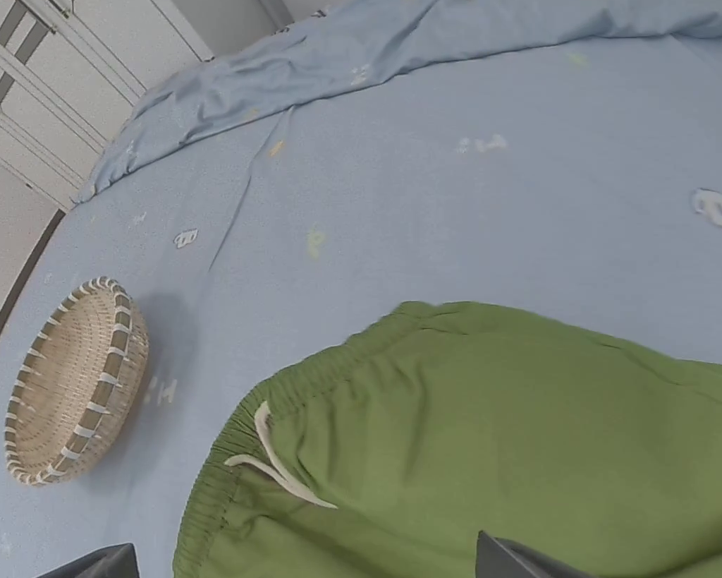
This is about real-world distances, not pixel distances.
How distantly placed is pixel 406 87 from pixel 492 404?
0.466 m

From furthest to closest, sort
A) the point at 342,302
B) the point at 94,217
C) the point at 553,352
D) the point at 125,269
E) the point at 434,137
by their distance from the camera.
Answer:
the point at 94,217 → the point at 125,269 → the point at 434,137 → the point at 342,302 → the point at 553,352

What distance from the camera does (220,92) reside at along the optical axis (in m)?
0.693

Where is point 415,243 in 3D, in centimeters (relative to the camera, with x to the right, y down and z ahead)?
(4.9, -4.0, 33.2)

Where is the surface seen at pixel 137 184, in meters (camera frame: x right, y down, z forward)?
(-0.508, -0.266, 0.760)

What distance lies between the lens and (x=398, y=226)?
13.87 inches

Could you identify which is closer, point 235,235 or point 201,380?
point 201,380

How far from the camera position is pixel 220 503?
0.217 meters

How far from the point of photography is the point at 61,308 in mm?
419

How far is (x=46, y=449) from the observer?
339 mm

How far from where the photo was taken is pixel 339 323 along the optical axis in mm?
312

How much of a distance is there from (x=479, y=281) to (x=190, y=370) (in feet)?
0.944

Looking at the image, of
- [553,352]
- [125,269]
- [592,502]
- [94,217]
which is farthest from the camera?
[94,217]

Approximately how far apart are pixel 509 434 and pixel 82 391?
529 mm

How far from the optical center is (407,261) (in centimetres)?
32.4

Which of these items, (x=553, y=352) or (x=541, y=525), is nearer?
(x=541, y=525)

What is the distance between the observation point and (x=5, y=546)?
0.980 ft

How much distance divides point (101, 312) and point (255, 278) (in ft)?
0.858

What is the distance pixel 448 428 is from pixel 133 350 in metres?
0.307

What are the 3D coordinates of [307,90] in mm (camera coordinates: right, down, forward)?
(-80, -336, 593)

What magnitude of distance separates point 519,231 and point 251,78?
59.3cm

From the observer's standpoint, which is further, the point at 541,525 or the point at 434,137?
the point at 434,137

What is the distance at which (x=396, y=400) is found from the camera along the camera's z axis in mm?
201
